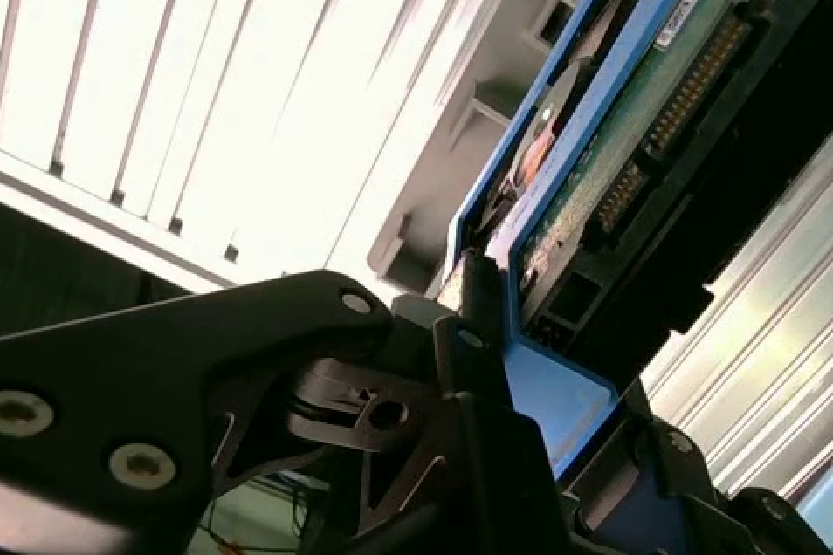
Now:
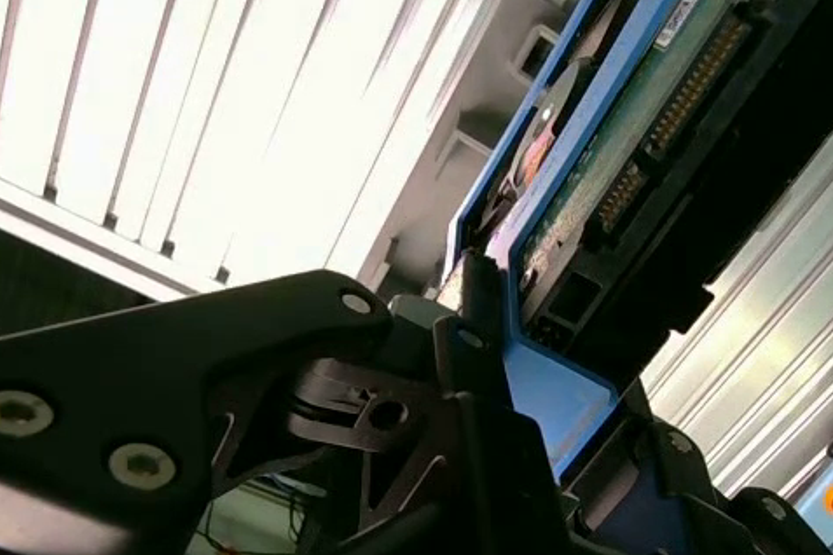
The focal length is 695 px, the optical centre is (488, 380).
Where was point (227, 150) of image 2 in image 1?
[237, 124]
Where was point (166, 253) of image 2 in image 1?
[174, 231]
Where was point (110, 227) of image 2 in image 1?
[117, 203]
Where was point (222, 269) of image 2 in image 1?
[231, 247]
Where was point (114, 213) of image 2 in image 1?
[121, 190]
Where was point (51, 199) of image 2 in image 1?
[57, 174]
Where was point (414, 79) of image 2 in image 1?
[428, 49]
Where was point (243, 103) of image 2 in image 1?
[253, 75]
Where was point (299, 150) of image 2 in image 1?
[310, 124]
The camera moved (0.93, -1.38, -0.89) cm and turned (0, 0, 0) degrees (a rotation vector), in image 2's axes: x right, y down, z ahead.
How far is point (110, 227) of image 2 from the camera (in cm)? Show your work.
Same point in image 1: (117, 203)
Lens distortion: small
With the camera's turn undone = (117, 203) rotated by (0, 0, 0) degrees = (117, 203)
Shift in y = 203 − 227 = -24 px
Pixels from centre = 203 − 380 = -177 px
Depth = (focal length × move down − pixels from centre × move ahead) / shift = (695 × (-1.38) − (-177) × (-0.89)) / (-24) = (-959.1 − 157.53) / (-24) = -1116.63 / (-24) = 46.5 cm
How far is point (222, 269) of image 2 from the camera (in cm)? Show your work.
Same point in image 1: (231, 247)
Lens distortion: small
With the camera's turn undone = (231, 247) rotated by (0, 0, 0) degrees = (231, 247)
Shift in y = 247 − 269 = -22 px
Pixels from centre = 247 − 380 = -133 px
Depth = (focal length × move down − pixels from centre × move ahead) / shift = (695 × (-1.38) − (-133) × (-0.89)) / (-22) = (-959.1 − 118.37) / (-22) = -1077.47 / (-22) = 49.0 cm
